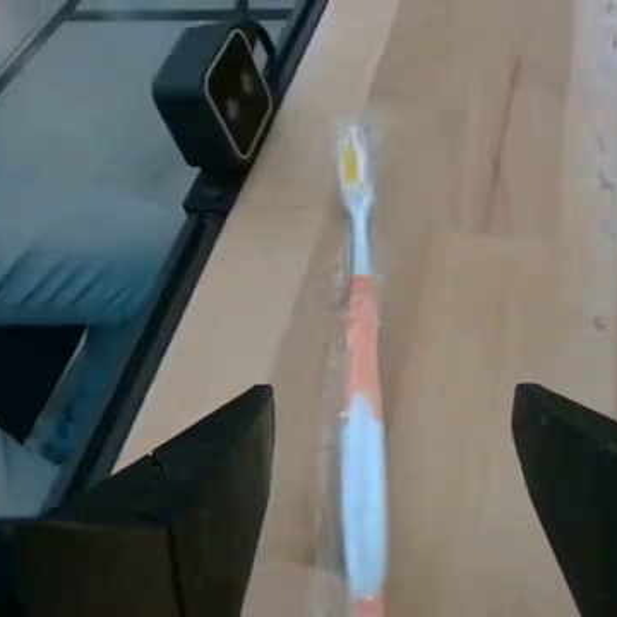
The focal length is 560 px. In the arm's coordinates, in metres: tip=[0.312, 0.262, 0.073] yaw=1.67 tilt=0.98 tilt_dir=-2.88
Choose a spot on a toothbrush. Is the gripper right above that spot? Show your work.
Toothbrush: at (364, 513)
Where the gripper would land: (427, 505)
Gap right in the picture ≈ -0.019 m
Gap up in the picture ≈ -0.002 m
Picture right, in the arm's axes = (cos(yaw), sin(yaw)) = (cos(1.67), sin(1.67)) = (-0.099, 0.995)
Picture up, in the arm's axes = (-sin(yaw), cos(yaw)) = (-0.995, -0.099)
Move = gap right · picture right + gap up · picture up = -0.019 · (-0.099, 0.995) + (-0.002) · (-0.995, -0.099) = (0.004, -0.019) m
Target = tip + move = (0.312, 0.262) + (0.004, -0.019) = (0.316, 0.243) m
Distance to move = √(0.004² + (-0.019)²) = 0.019 m
Lined up (within 0.02 m)? 0.019 < 0.02, so yes
